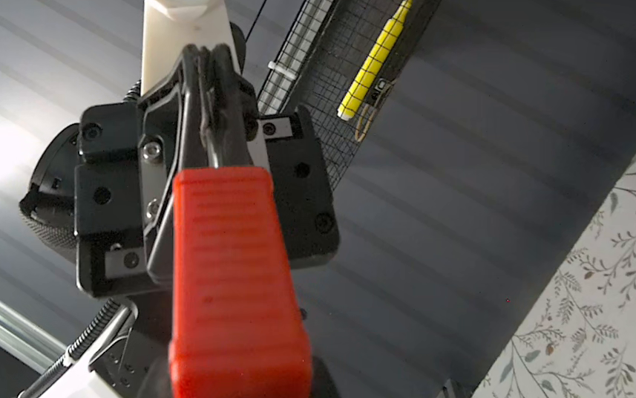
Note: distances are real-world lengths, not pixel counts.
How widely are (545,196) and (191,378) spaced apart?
2.150ft

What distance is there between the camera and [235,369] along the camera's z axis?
0.072m

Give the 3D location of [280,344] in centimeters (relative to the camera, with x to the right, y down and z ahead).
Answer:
(-0.6, 1.9, 7.5)

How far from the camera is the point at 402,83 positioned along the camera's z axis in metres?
0.625

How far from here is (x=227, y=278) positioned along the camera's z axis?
0.272 feet

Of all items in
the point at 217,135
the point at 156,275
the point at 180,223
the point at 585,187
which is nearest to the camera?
the point at 180,223

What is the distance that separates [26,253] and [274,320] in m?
0.773

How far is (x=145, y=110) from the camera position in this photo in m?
0.175

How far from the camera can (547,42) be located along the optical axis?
1.985 ft

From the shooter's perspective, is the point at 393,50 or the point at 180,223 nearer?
the point at 180,223

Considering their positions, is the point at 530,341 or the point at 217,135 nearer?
the point at 217,135

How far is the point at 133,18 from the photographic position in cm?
60.4

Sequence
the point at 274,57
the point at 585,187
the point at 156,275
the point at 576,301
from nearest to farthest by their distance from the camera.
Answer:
1. the point at 156,275
2. the point at 576,301
3. the point at 274,57
4. the point at 585,187

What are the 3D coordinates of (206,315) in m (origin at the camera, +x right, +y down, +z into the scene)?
(-0.017, 0.016, 0.077)

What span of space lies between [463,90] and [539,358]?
0.908 feet

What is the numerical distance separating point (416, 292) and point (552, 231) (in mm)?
178

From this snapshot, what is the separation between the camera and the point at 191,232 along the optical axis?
0.293ft

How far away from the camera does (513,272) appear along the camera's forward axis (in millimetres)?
691

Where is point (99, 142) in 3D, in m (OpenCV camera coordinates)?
(-0.085, -0.020, 0.184)

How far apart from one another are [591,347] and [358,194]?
0.897 feet

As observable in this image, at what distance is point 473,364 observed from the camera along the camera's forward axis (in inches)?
28.80

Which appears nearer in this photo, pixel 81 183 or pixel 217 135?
pixel 217 135

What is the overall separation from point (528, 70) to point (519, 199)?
0.485 feet
